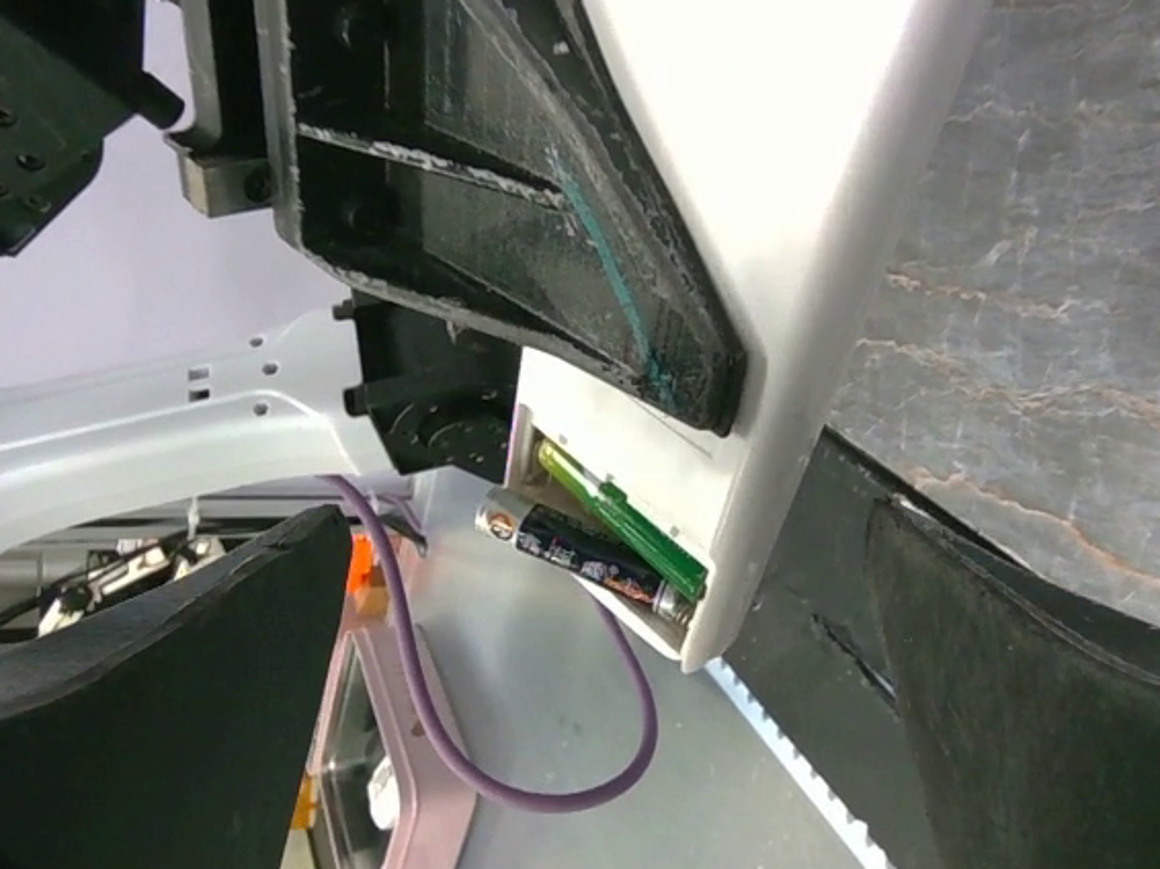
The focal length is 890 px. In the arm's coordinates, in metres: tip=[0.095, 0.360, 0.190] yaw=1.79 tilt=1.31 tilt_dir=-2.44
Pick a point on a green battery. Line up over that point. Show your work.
Green battery: pixel (595, 492)
Where the gripper would land: (637, 524)
Gap right in the image ≈ -0.009 m
Gap up in the image ≈ 0.006 m
Image right, in the arm's axes = (cos(yaw), sin(yaw)) = (cos(1.79), sin(1.79)) = (-0.217, 0.976)
Image up, in the arm's axes = (-sin(yaw), cos(yaw)) = (-0.976, -0.217)
Move = gap right * image right + gap up * image up = -0.009 * (-0.217, 0.976) + 0.006 * (-0.976, -0.217) = (-0.004, -0.010) m
New position = tip + move = (0.095, 0.360) + (-0.004, -0.010) = (0.091, 0.350) m
Length of the move = sqrt((-0.004)^2 + (-0.010)^2) = 0.011 m
Lined up before moving (within 0.02 m)? 0.011 < 0.02, so yes
